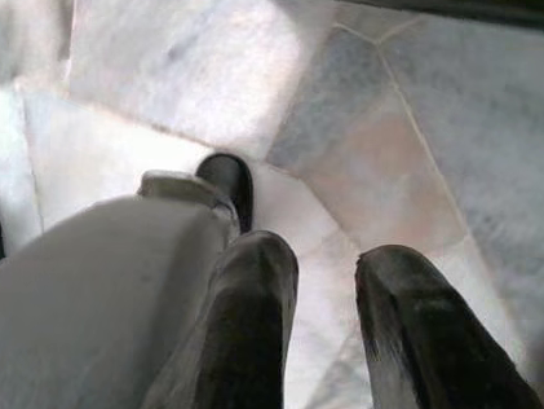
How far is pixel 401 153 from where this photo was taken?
2.032 ft

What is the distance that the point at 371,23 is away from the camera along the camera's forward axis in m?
0.59

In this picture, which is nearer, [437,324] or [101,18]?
[437,324]

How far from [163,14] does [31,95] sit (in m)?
0.17

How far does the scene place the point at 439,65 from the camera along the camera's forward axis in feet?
1.97

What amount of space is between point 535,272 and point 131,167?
523 millimetres

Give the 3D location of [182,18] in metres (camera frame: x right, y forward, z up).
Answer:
(-0.099, 0.594, 0.206)

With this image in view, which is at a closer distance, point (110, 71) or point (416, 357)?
point (416, 357)

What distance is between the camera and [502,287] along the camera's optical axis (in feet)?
2.16

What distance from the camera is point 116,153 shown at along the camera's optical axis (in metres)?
0.62

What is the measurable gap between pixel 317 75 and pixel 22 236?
1.298 feet

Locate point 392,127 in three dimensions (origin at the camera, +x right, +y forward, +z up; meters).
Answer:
(0.141, 0.613, 0.091)

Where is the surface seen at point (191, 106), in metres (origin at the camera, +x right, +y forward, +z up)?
(-0.092, 0.610, 0.112)

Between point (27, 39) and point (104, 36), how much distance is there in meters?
0.08

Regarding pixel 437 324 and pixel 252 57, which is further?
pixel 252 57

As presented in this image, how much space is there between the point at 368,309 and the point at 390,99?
1.811 feet

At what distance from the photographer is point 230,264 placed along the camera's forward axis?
8.6cm

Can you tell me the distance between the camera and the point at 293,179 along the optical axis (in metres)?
0.62

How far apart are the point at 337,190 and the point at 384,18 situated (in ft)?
0.66

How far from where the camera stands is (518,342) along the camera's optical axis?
0.66 meters

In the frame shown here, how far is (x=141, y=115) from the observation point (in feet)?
2.01
